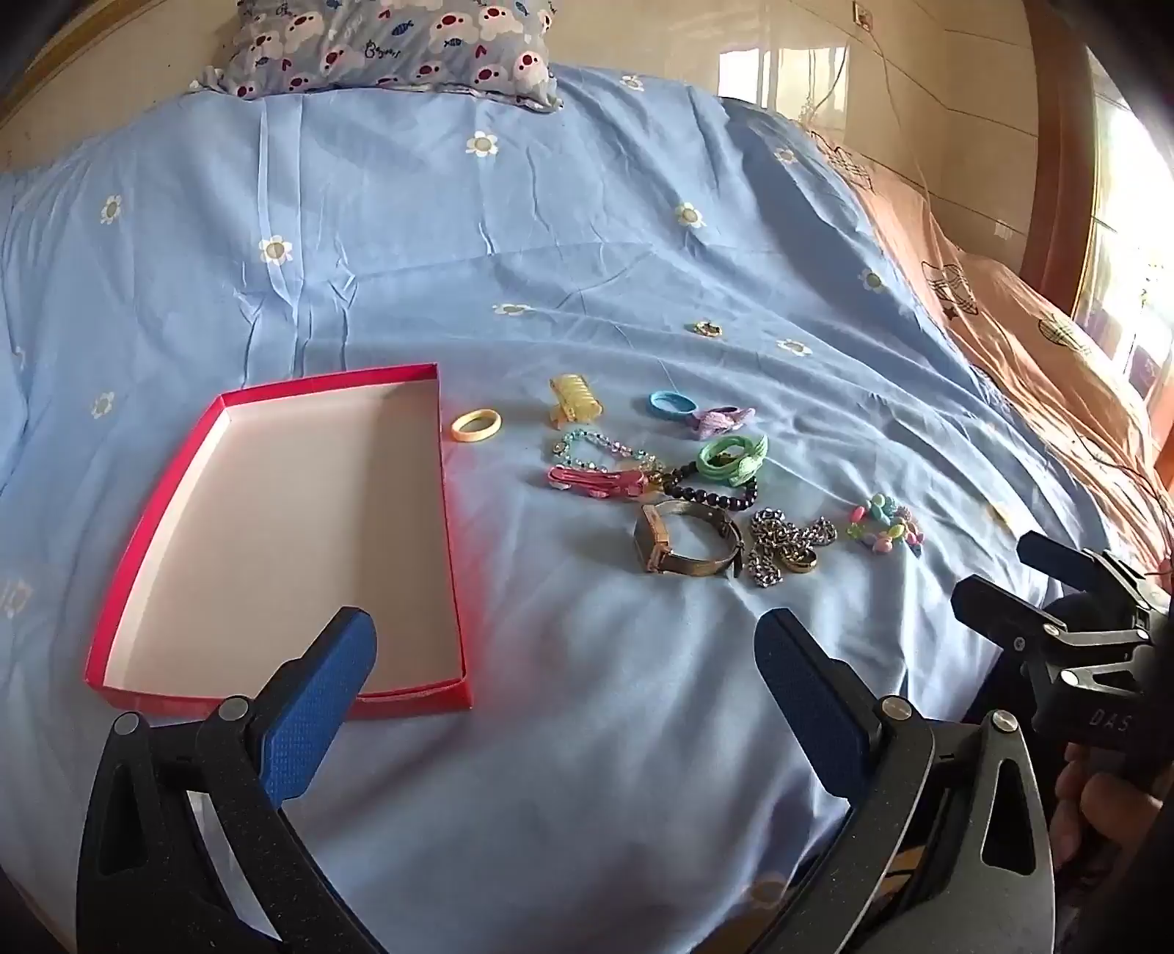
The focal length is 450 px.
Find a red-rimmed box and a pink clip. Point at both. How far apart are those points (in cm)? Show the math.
Red-rimmed box: at (299, 501), depth ≈ 26.1 cm
Pink clip: at (601, 485), depth ≈ 27.8 cm
Offset across the image ≈ 19.7 cm
Depth offset = 27.8 - 26.1 = 1.7 cm
Straight-line distance = √(offset across the image² + depth offset²) = √(19.7² + 1.7²) = 19.8 cm
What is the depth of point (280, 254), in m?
0.434
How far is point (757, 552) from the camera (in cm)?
23.8
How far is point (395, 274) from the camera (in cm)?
50.7
